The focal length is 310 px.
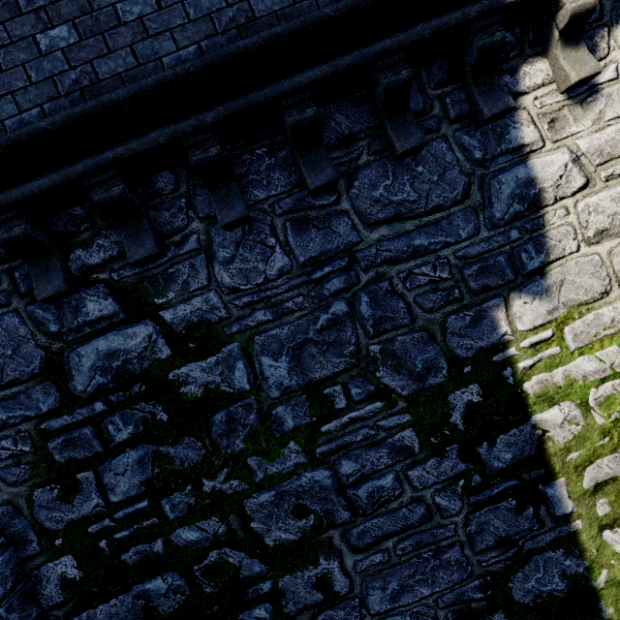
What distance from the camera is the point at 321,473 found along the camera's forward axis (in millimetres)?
3564

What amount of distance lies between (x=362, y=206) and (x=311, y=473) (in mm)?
3070

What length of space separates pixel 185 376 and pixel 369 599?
3.41 metres

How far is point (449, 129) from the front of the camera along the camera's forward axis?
3418 millimetres

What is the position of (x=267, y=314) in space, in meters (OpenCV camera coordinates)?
(-0.47, 0.05, 3.44)

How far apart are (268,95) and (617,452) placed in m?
5.56

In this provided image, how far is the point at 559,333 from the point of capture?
11.8 feet

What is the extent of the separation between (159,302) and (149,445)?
160cm

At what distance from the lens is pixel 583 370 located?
3.63m

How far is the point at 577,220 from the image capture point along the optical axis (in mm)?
3533

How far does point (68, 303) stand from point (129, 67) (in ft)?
7.86

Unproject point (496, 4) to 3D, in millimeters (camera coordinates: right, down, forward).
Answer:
(1774, -2908, 2949)

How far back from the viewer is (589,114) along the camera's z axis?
347 centimetres

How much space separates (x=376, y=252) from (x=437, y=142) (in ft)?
4.51

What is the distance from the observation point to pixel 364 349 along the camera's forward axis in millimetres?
3510

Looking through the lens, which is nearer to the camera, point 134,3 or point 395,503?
point 134,3

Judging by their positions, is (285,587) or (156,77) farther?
(285,587)

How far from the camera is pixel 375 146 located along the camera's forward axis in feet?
11.1

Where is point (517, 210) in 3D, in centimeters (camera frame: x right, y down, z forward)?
(234, -112, 350)

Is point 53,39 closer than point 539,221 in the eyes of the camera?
Yes

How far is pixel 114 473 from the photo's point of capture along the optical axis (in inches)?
136
